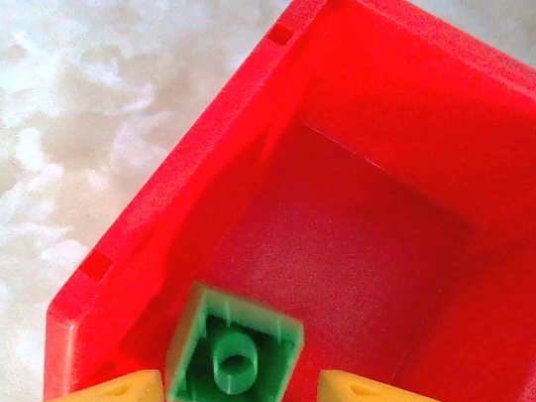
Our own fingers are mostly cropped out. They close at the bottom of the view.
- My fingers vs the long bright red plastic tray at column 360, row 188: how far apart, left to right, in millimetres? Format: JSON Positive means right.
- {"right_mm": 59}
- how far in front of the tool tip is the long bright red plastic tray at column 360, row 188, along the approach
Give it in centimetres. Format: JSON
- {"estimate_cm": 11.4}
